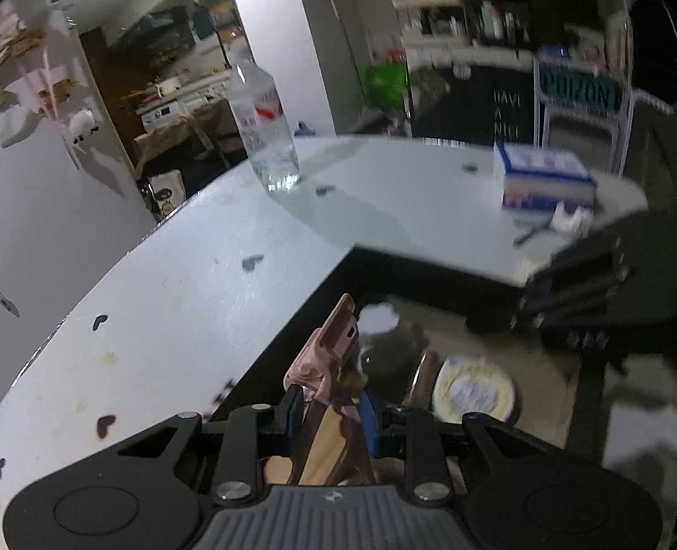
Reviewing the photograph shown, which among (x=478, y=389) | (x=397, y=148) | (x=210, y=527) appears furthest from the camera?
(x=397, y=148)

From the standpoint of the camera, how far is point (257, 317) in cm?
29.4

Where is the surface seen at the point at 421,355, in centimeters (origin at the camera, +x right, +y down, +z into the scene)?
(5.8, 5.5, 22.4)

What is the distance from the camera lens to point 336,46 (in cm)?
146.8

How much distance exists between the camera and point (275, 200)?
460mm

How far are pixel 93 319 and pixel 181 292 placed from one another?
0.150m

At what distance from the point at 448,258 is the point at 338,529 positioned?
11.15 inches

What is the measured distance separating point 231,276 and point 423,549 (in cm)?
33.8

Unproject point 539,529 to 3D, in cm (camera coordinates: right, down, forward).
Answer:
(3.6, 4.3, 3.8)

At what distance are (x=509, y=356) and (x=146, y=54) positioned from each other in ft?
11.842

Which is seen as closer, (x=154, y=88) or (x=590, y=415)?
(x=590, y=415)

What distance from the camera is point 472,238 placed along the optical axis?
0.317 metres

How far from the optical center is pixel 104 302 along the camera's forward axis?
37.7 centimetres

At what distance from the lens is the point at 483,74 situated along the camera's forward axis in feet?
3.786

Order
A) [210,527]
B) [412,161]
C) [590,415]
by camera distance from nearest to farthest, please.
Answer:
[210,527], [590,415], [412,161]

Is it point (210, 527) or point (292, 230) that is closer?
point (210, 527)

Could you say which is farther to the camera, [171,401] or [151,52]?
[151,52]

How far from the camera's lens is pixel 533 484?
0.051 m

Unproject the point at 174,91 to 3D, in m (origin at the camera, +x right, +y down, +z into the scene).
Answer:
(-1.206, -1.423, 2.045)

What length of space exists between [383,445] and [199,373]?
8.52 inches

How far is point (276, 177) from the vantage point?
47.4 cm

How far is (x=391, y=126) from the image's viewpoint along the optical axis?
1.719m

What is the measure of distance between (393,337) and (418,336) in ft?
0.093
